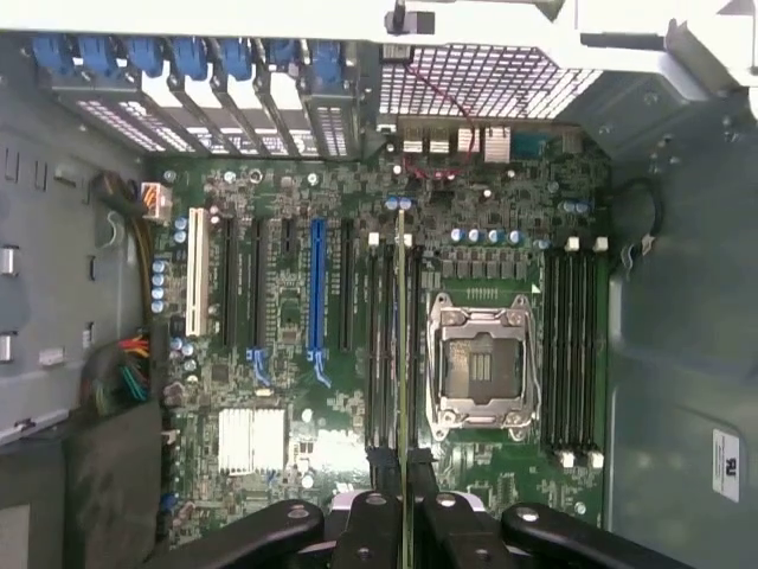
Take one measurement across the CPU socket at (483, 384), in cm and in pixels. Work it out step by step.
Actual size ≈ 8.3 cm
Edge pixels: (483, 308), (483, 428)
Apparent size = 428 − 308 = 120 px
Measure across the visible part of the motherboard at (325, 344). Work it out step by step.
Actual size ≈ 30.5 cm
Edge pixels: (169, 352), (605, 330)
Apparent size = √((605 − 169)² + (352 − 330)²) = 437 px
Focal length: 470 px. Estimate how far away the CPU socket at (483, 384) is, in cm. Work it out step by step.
Depth = focal length × actual size ÷ apparent size = 470 × 8.3 ÷ 120 = 32.5 cm
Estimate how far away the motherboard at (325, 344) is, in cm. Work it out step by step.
Depth = focal length × actual size ÷ apparent size = 470 × 30.5 ÷ 437 = 32.8 cm
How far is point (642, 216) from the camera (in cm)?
29.4
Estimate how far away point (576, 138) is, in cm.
30.7
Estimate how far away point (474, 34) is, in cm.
18.0
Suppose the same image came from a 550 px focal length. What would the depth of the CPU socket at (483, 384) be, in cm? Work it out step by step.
Depth = focal length × actual size ÷ apparent size = 550 × 8.3 ÷ 120 = 38.0 cm
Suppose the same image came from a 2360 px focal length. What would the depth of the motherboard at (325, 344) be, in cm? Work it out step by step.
Depth = focal length × actual size ÷ apparent size = 2360 × 30.5 ÷ 437 = 164.7 cm
